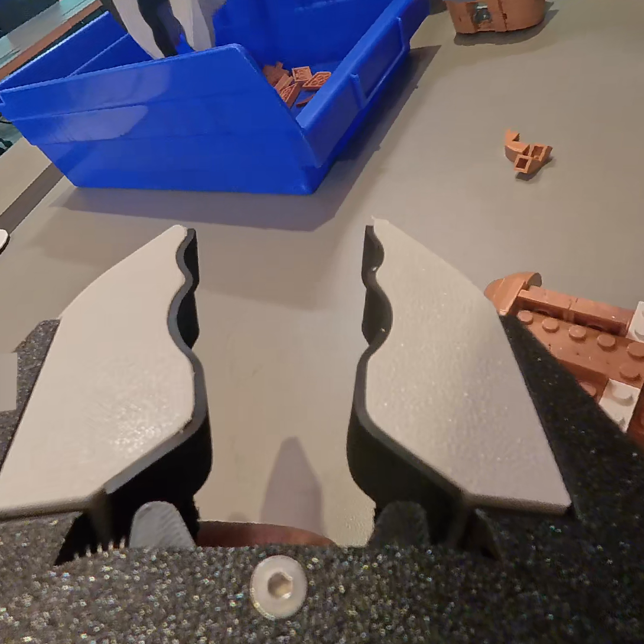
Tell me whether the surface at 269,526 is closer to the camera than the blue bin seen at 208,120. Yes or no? Yes.
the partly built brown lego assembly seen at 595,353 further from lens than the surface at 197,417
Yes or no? Yes.
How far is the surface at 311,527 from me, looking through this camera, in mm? 169
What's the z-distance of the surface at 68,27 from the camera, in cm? 183.9
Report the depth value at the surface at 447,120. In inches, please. 11.7
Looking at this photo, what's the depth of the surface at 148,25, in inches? 13.1
